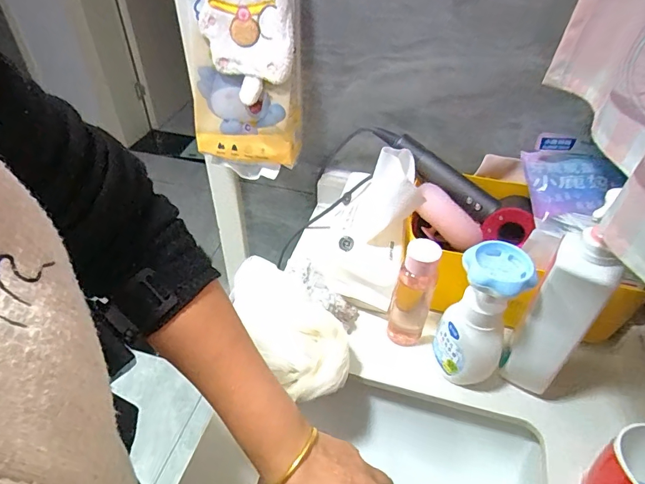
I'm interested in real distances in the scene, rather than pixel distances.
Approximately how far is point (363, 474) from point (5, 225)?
0.311 meters

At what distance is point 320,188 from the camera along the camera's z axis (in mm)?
793

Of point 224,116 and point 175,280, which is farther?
point 224,116

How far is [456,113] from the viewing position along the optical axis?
0.670m

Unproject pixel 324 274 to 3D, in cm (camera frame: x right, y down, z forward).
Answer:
(0.2, 4.5, 60.2)

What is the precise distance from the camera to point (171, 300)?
1.052 feet

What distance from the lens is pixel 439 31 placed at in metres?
0.604

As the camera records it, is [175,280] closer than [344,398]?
Yes

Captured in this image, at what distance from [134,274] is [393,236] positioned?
1.217 ft

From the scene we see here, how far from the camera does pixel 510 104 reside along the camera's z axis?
629mm

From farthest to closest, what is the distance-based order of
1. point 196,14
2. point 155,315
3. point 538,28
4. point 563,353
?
point 196,14
point 538,28
point 563,353
point 155,315

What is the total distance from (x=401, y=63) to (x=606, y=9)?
259 mm

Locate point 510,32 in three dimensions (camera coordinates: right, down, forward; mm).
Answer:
(255, -284, 584)

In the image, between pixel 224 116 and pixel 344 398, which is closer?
pixel 344 398

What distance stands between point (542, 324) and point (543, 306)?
27mm

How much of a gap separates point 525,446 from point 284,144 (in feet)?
1.763

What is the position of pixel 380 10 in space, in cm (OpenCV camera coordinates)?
(8.2, -33.2, 61.5)

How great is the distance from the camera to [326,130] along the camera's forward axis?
0.745 m

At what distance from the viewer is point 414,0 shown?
1.925 ft

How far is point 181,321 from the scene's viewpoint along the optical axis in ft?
1.050

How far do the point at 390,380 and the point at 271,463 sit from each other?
248mm

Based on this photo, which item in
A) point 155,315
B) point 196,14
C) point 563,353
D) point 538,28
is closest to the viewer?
point 155,315

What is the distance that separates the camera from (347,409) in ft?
1.906
